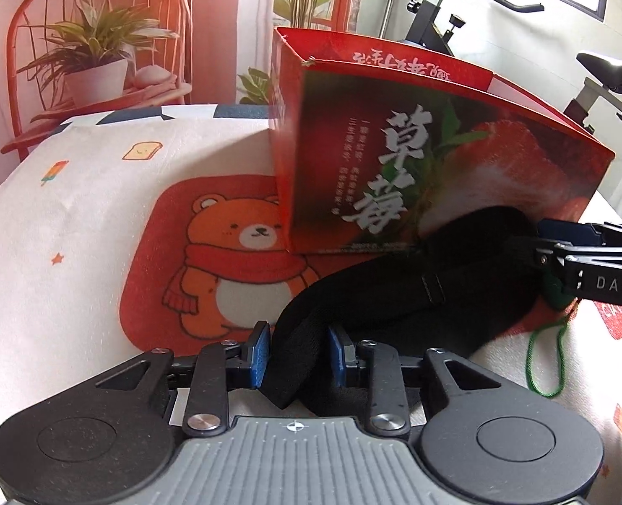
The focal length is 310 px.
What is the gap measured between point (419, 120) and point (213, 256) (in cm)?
15.8

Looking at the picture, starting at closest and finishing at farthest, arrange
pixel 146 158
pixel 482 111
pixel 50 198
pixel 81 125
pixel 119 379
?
pixel 119 379, pixel 482 111, pixel 50 198, pixel 146 158, pixel 81 125

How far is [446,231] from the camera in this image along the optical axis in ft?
0.702

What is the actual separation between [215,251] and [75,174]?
0.214 m

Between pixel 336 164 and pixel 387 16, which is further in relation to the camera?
pixel 387 16

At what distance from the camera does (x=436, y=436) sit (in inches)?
2.10

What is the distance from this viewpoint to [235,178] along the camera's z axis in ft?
0.916

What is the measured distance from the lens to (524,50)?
2.514 ft

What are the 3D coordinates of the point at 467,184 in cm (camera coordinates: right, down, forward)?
(10.6, -4.6, 18.9)

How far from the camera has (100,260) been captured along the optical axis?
19.1 centimetres

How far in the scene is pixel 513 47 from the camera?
795 mm

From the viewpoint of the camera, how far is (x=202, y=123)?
14.38 inches

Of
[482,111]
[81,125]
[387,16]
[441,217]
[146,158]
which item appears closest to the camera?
[482,111]

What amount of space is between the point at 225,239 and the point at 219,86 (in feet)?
2.024

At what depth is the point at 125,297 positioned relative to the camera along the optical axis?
0.175 meters

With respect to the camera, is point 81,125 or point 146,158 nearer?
point 146,158

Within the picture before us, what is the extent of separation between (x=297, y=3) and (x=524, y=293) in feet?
2.623

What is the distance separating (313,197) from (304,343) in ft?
0.279

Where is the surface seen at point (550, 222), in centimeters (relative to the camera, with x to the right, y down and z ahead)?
(21.0, -2.6, 21.5)

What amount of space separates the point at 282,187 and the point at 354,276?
0.086 m

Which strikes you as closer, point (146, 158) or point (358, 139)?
point (358, 139)

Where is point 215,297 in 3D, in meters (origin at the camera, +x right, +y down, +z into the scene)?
(-0.059, 0.028, 0.186)

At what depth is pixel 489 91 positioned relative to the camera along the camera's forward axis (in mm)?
349
